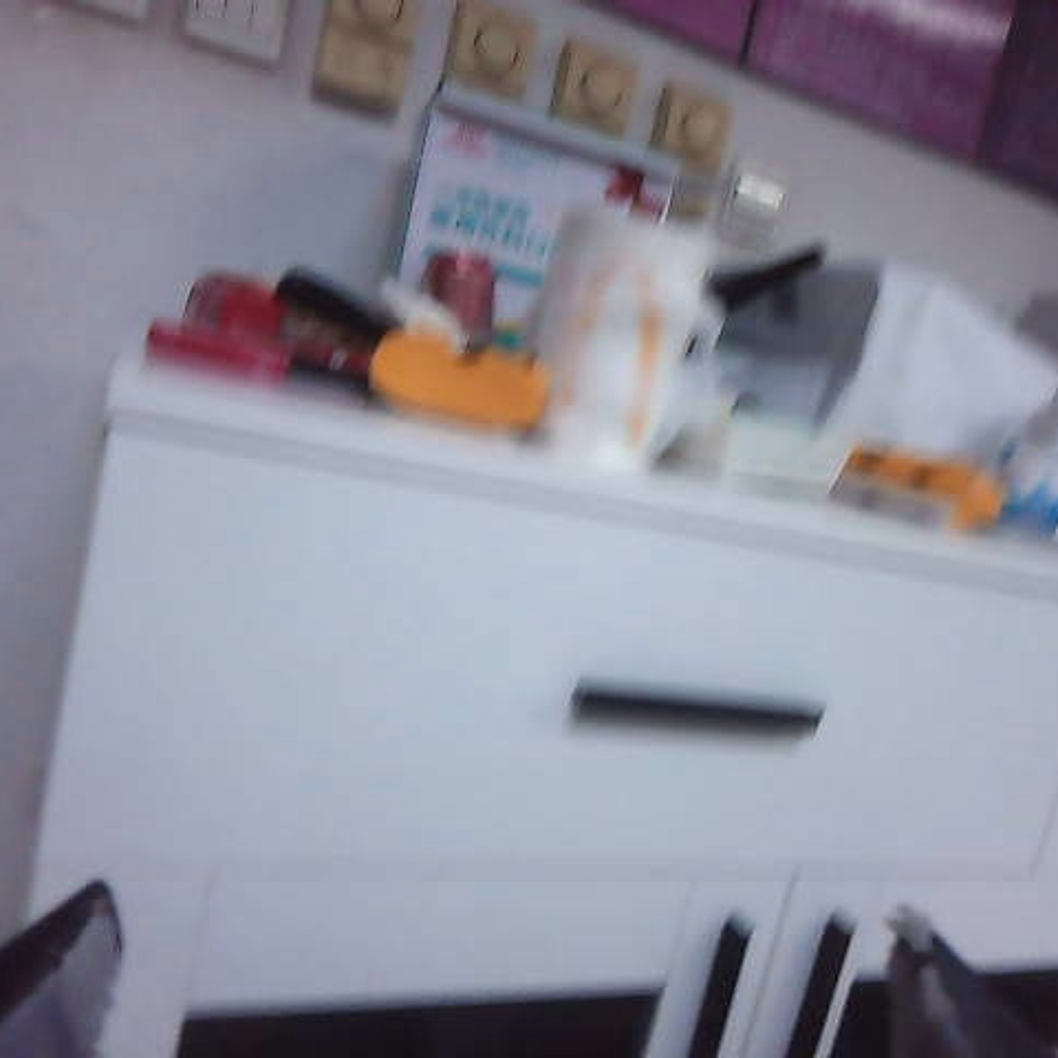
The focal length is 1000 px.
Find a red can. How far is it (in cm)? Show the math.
Position in the image: (459, 276)
Edges: (430, 294), (494, 294)
Size in the image = 494 - 430 = 64 px
Actual size ≈ 5.5 cm
Depth = focal length · actual size / size in the image = 1000 · 5.5 / 64 = 85.9 cm
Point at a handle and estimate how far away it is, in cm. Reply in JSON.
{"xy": [616, 704], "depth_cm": 49.8}
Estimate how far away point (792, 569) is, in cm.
53.8
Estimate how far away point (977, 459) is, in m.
0.816
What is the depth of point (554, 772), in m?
0.507
